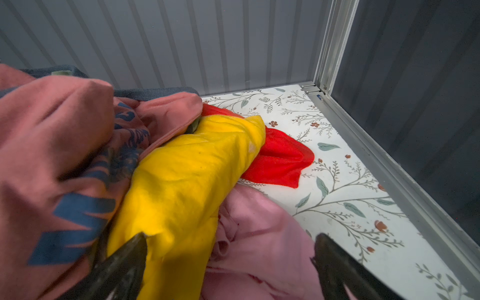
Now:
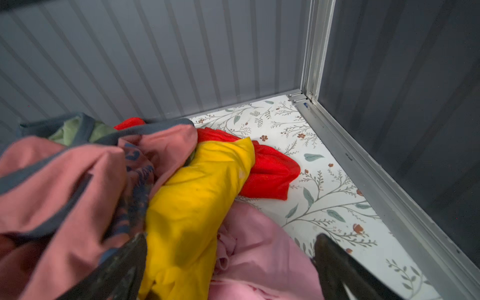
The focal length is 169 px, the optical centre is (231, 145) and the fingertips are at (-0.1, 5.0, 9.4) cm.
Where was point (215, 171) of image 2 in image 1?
[222, 138]
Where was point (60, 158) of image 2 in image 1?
[29, 85]
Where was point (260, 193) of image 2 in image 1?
[267, 178]
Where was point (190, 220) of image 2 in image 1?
[189, 182]
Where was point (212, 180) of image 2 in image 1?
[219, 145]
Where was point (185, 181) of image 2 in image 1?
[186, 144]
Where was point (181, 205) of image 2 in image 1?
[178, 166]
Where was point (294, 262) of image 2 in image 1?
[306, 256]
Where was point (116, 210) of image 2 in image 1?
[93, 155]
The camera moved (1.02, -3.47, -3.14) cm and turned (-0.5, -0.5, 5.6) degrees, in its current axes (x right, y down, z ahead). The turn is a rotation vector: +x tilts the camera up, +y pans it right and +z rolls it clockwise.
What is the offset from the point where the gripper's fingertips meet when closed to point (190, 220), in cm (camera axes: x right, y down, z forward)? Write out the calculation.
Match in image 1: (189, 182)
Lens distortion: small, but non-square pixels can throw off triangulation
Depth by eye: about 14.2 cm
Right of the camera: about -3.4 cm
Down from the camera: about 5.9 cm
Offset = (right, down, depth) - fingertips = (-3.4, 5.9, 14.2) - (-0.1, 5.0, 9.4) = (-3.3, 0.9, 4.8) cm
Between the fingers? no
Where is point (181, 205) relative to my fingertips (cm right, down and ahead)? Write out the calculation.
Match in image 1: (178, 166)
Lens distortion: small, but non-square pixels can throw off triangulation
Depth by eye: about 15.5 cm
Right of the camera: about -4.6 cm
Down from the camera: about 5.1 cm
Offset = (right, down, depth) - fingertips = (-4.6, 5.1, 15.5) - (-0.1, 5.0, 9.4) = (-4.5, 0.1, 6.1) cm
Between the fingers? no
